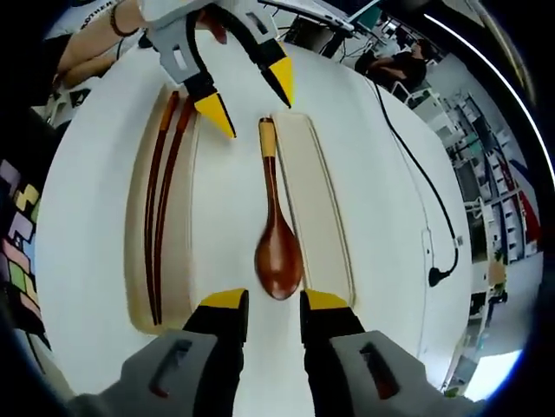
Quick one: depth of the dark wooden spoon located at (277, 254)? Use centimetres. Leave out the unit.
Answer: 14.6
how far the dark wooden spoon located at (277, 254) from the table located at (390, 156)
Use centimetres. Leave out the unit.
Answer: 27.2
In this image, which is closer: the table located at (390, 156) or the spot at (194, 144)?
Answer: spot at (194, 144)
What's the distance to the spot at (308, 209) from the camera position? Use centimetres. Leave out the unit.
Answer: 17.6
How far is the spot at (389, 80) from where the picture was taken? Use centimetres. Leave out the unit.
Answer: 124.7
What's the z-distance of the spot at (230, 224) from the camera? Use centimetres. Leave out the unit.
Answer: 14.8
How much farther from the camera is the spot at (425, 193) than the spot at (258, 362)? Use centimetres. Leave out the unit.
Answer: 17.5
How far from the camera would you say the spot at (143, 280) is? Use centimetres. Leave out the unit.
Answer: 10.9
